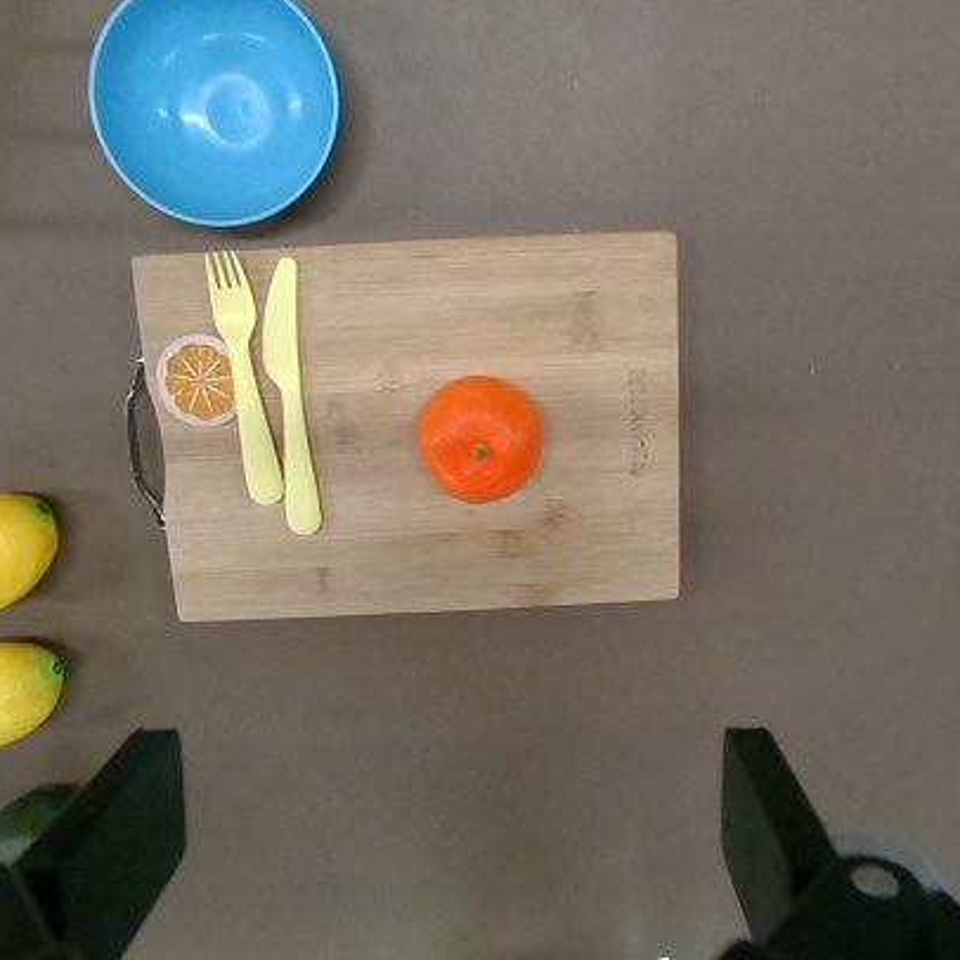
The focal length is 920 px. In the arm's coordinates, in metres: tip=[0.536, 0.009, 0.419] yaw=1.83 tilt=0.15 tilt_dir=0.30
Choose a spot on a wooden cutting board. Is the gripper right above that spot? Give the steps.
Wooden cutting board: pixel (566, 315)
Where the gripper would land: (491, 346)
Error right in the image ≈ 0.046 m
Error up in the image ≈ 0.018 m
Image right, in the arm's axes = (cos(yaw), sin(yaw)) = (cos(1.83), sin(1.83)) = (-0.256, 0.967)
Image up, in the arm's axes = (-sin(yaw), cos(yaw)) = (-0.967, -0.256)
Move = error right × image right + error up × image up = 0.046 × (-0.256, 0.967) + 0.018 × (-0.967, -0.256) = (-0.029, 0.040) m
Target = tip + move = (0.536, 0.009) + (-0.029, 0.040) = (0.507, 0.049) m
Length of the move = √((-0.029)² + 0.040²) = 0.049 m
Lined up (within 0.02 m)? 0.049 ≥ 0.02, so no
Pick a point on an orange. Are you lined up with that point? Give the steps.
Orange: pixel (476, 426)
Where the gripper would land: (491, 346)
Error right in the image ≈ -0.009 m
Error up in the image ≈ -0.036 m
Image right, in the arm's axes = (cos(yaw), sin(yaw)) = (cos(1.83), sin(1.83)) = (-0.256, 0.967)
Image up, in the arm's axes = (-sin(yaw), cos(yaw)) = (-0.967, -0.256)
Move = error right × image right + error up × image up = -0.009 × (-0.256, 0.967) + (-0.036) × (-0.967, -0.256) = (0.037, 0.001) m
Target = tip + move = (0.536, 0.009) + (0.037, 0.001) = (0.573, 0.010) m
Length of the move = √(0.037² + 0.001²) = 0.037 m
Lined up (within 0.02 m)? 0.037 ≥ 0.02, so no
